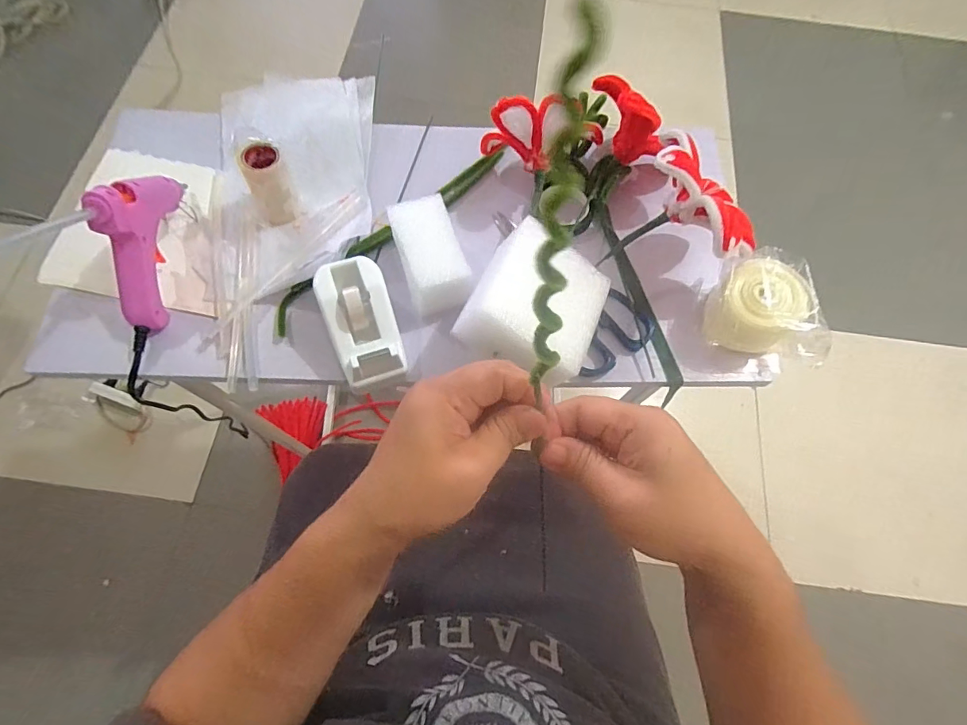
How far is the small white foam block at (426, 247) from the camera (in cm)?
40.0
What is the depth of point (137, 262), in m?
0.35
